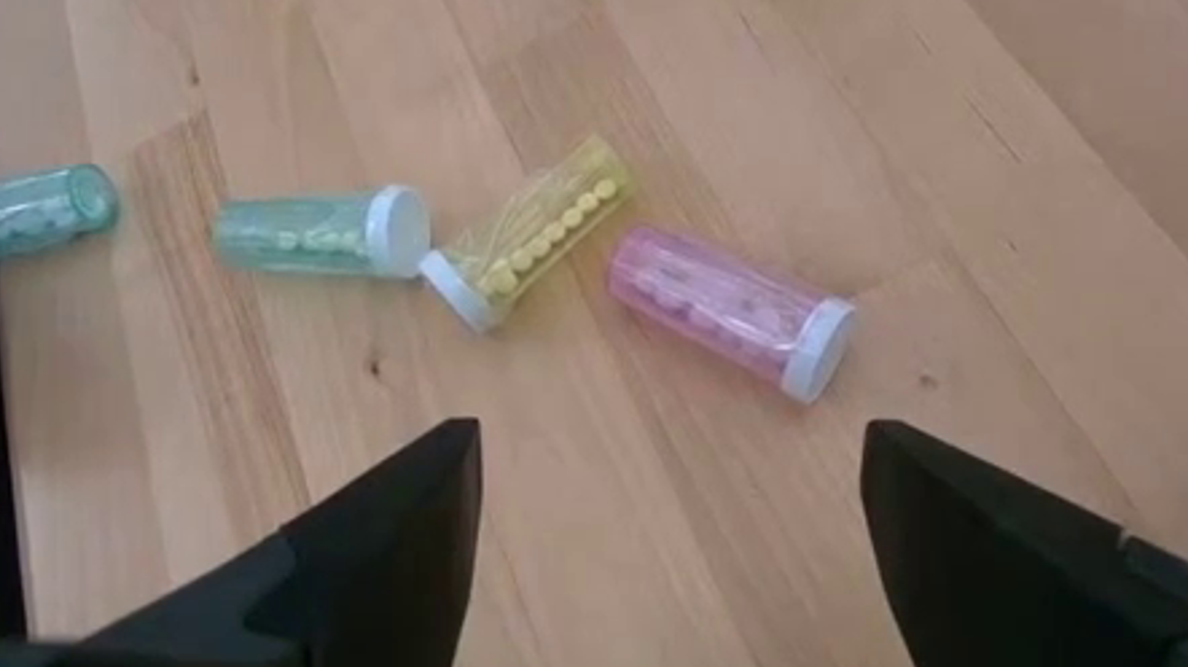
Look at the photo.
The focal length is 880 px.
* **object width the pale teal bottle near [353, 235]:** 2.2 centimeters
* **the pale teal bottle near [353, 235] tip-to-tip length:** 6.7 centimeters
